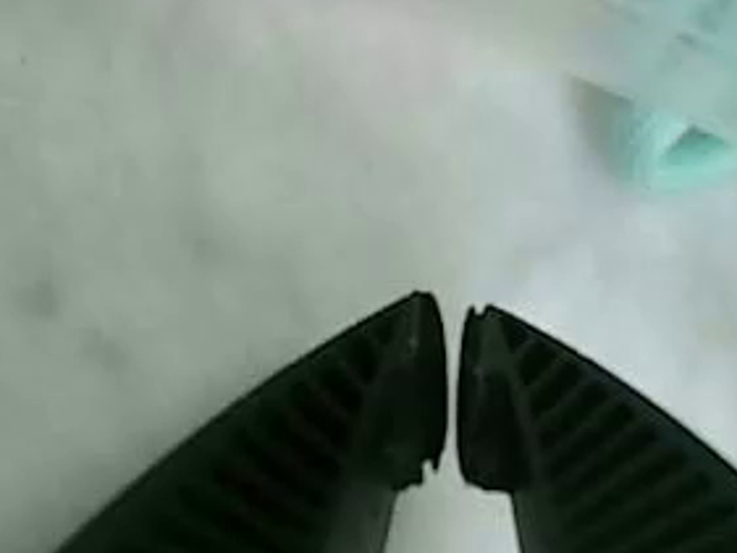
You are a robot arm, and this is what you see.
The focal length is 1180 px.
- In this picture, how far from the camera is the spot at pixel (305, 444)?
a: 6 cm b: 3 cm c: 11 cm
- c: 11 cm
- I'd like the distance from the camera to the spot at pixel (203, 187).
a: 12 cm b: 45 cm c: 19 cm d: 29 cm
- c: 19 cm
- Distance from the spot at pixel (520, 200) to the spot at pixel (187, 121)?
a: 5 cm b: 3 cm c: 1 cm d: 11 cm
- a: 5 cm
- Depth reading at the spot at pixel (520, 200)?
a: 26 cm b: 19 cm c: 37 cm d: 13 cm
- b: 19 cm
